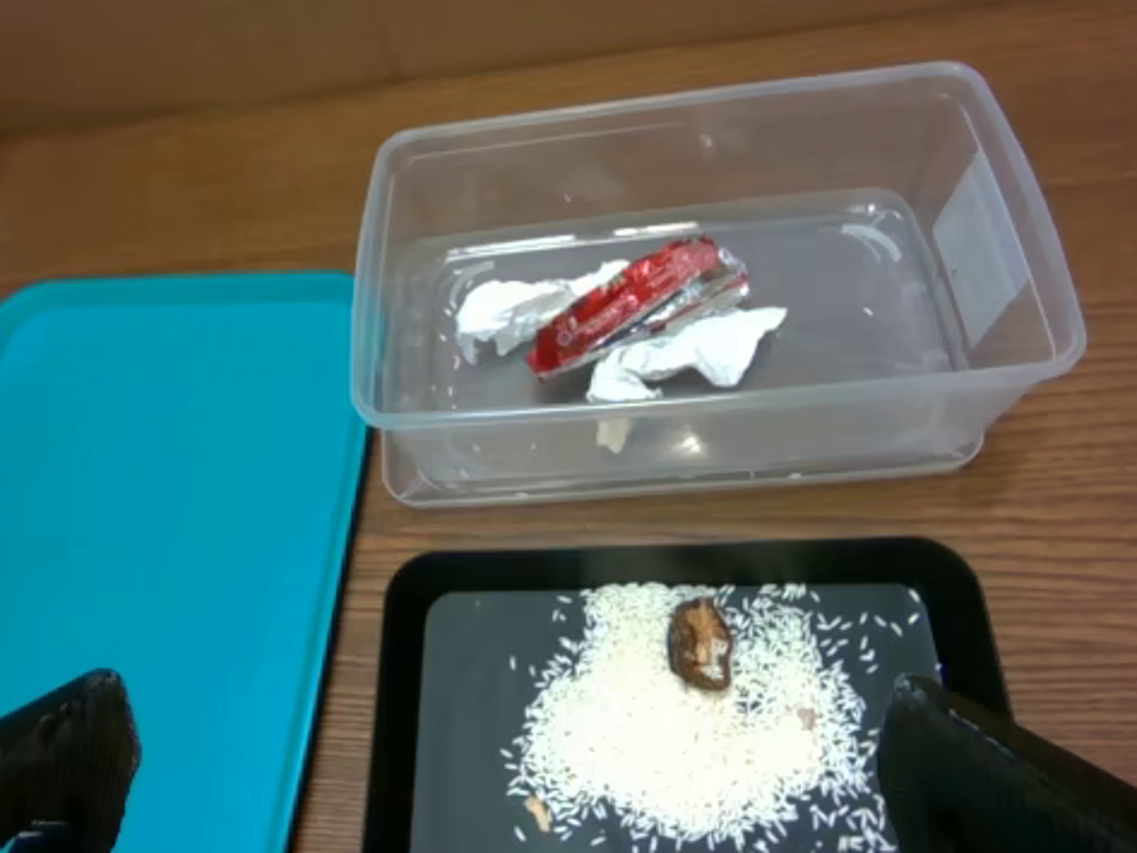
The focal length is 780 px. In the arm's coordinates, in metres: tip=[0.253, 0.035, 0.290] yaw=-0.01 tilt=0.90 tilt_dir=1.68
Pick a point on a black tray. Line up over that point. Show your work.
Black tray: at (912, 563)
Spot straight below the gripper: (601, 794)
Offset right in the picture ≈ 0.150 m
Offset up in the picture ≈ 0.099 m
Picture right, in the arm's axes = (cos(yaw), sin(yaw)) = (cos(-0.01), sin(-0.01)) = (1.000, -0.010)
Picture up, in the arm's axes = (-sin(yaw), cos(yaw)) = (0.010, 1.000)
Move = offset right × picture right + offset up × picture up = 0.150 × (1.000, -0.010) + 0.099 × (0.010, 1.000) = (0.151, 0.098) m
Target = tip + move = (0.253, 0.035) + (0.151, 0.098) = (0.404, 0.133) m
Distance to move = √(0.151² + 0.098²) = 0.180 m
Already lined up (within 0.02 m)? 0.180 ≥ 0.02, so no
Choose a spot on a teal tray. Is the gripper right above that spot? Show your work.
Teal tray: at (116, 537)
Spot straight below the gripper: (601, 794)
Offset right in the picture ≈ -0.282 m
Offset up in the picture ≈ 0.138 m
Picture right, in the arm's axes = (cos(yaw), sin(yaw)) = (cos(-0.01), sin(-0.01)) = (1.000, -0.010)
Picture up, in the arm's axes = (-sin(yaw), cos(yaw)) = (0.010, 1.000)
Move = offset right × picture right + offset up × picture up = -0.282 × (1.000, -0.010) + 0.138 × (0.010, 1.000) = (-0.281, 0.141) m
Target = tip + move = (0.253, 0.035) + (-0.281, 0.141) = (-0.028, 0.176) m
Distance to move = √((-0.281)² + 0.141²) = 0.314 m
Lined up (within 0.02 m)? 0.314 ≥ 0.02, so no
